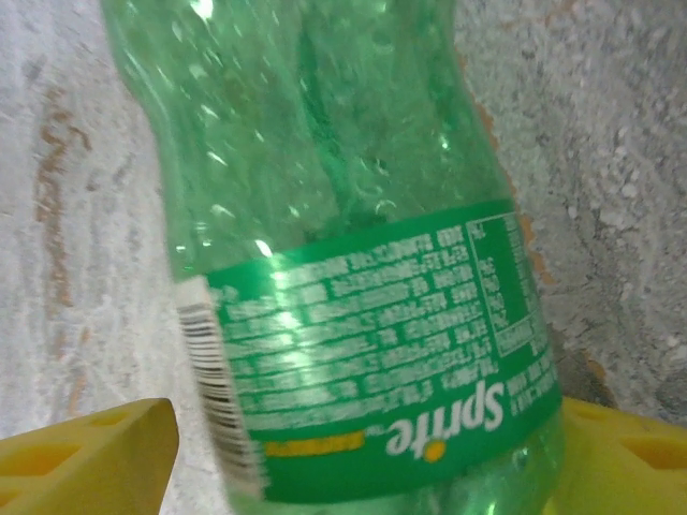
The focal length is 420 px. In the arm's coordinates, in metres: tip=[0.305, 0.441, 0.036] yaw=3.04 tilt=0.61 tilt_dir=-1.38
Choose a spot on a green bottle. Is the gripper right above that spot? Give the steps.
Green bottle: pixel (361, 313)
Going straight down, the gripper lands at: (349, 416)
Gap right in the image ≈ 0.010 m
Gap up in the image ≈ 0.022 m
Image right, in the arm's axes = (cos(yaw), sin(yaw)) = (cos(3.04), sin(3.04)) = (-0.995, 0.101)
Image up, in the arm's axes = (-sin(yaw), cos(yaw)) = (-0.101, -0.995)
Move = gap right × image right + gap up × image up = 0.010 × (-0.995, 0.101) + 0.022 × (-0.101, -0.995) = (-0.012, -0.021) m
New position = tip + move = (0.305, 0.441) + (-0.012, -0.021) = (0.293, 0.420) m
Distance to move = √((-0.012)² + (-0.021)²) = 0.024 m
Lined up (within 0.02 m)? 0.024 ≥ 0.02, so no
